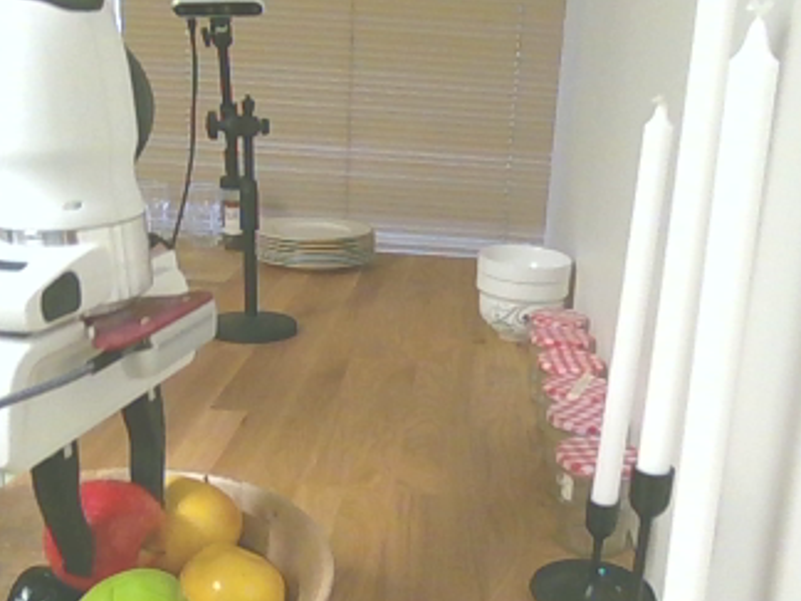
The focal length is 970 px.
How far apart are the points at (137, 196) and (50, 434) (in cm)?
14.4
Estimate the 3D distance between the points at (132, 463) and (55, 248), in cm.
18.5
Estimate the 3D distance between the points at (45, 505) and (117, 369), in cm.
9.2
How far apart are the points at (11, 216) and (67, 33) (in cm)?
10.3
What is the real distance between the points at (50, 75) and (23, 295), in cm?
11.5
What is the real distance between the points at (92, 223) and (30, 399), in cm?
10.2
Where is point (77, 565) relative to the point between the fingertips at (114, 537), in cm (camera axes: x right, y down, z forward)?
-1.2, 1.0, -3.7
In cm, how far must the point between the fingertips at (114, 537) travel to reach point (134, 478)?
4.3
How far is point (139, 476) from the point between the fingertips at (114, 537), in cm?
4.5
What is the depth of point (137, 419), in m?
0.646
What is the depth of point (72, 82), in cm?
50.9
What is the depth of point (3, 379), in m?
0.502
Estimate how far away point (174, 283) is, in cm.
64.6
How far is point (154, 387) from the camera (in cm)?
64.9
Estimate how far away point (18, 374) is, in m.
0.510
